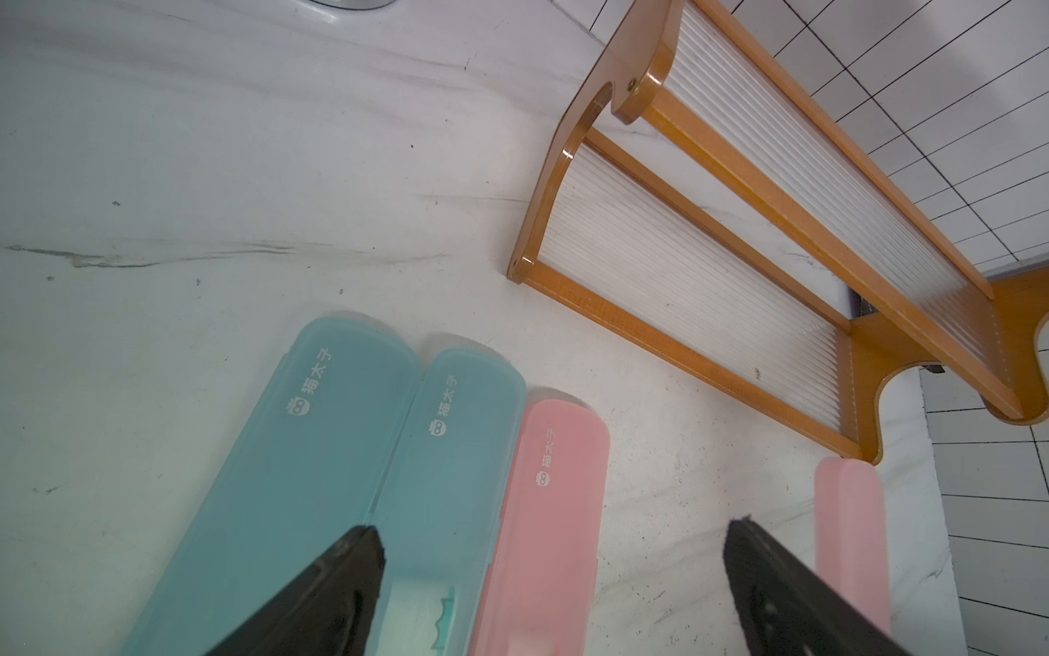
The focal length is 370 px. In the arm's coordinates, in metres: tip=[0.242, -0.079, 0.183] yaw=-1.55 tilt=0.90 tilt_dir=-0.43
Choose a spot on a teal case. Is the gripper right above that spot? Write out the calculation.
Teal case: pixel (438, 507)
Spot straight below the gripper: (416, 491)
Gap right in the image ≈ 0.015 m
Gap up in the image ≈ -0.009 m
Image right, in the arm's axes = (cos(yaw), sin(yaw)) = (cos(-1.55), sin(-1.55)) = (0.021, -1.000)
Image up, in the arm's axes = (-sin(yaw), cos(yaw)) = (1.000, 0.021)
Move = gap right × image right + gap up × image up = 0.015 × (0.021, -1.000) + (-0.009) × (1.000, 0.021) = (-0.009, -0.015) m
Goal = tip + move = (0.242, -0.079) + (-0.009, -0.015) = (0.233, -0.094) m
Length of the move = √((-0.009)² + (-0.015)²) = 0.017 m
Lined up (within 0.02 m)? 0.017 < 0.02, so yes
